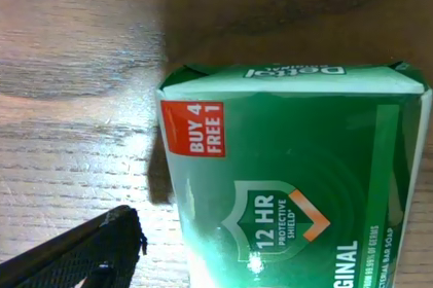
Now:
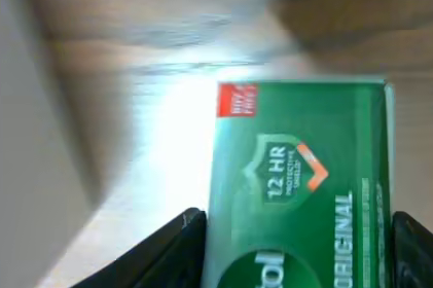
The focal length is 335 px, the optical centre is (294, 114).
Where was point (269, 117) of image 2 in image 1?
moved
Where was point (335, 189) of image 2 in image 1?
moved
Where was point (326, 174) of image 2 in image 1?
moved
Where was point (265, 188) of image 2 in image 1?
moved
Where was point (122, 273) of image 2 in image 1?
on the gripper
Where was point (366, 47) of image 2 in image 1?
hidden
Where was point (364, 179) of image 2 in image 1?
moved
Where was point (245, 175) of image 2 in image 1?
moved
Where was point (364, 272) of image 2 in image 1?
moved
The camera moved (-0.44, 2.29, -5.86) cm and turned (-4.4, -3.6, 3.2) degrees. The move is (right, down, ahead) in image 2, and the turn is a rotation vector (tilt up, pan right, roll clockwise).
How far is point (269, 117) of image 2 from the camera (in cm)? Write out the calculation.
Match in image 1: it moved, so can't triangulate
Estimated depth ≈ 8.1 cm
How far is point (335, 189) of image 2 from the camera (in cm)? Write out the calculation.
Match in image 1: it moved, so can't triangulate
Estimated depth ≈ 7.6 cm
